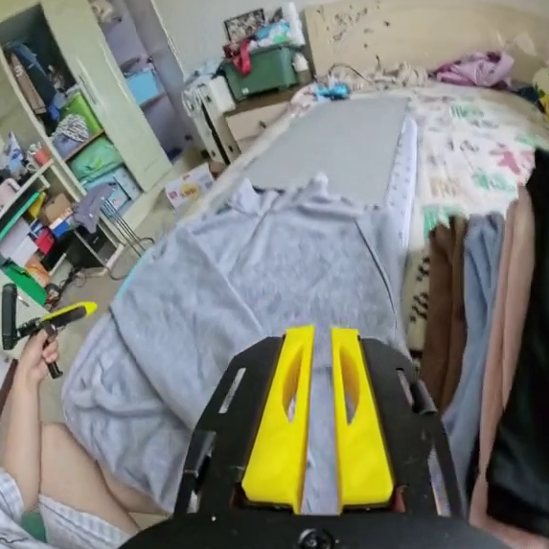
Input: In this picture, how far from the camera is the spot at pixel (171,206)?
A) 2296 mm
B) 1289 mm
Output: A)
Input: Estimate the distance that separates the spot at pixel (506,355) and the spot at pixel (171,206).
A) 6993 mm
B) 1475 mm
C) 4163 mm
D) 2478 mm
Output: D)
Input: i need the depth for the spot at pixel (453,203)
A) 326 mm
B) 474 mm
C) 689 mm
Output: B)
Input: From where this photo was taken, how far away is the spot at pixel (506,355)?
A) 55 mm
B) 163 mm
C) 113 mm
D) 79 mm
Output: B)
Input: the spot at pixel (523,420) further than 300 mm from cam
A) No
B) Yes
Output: A)
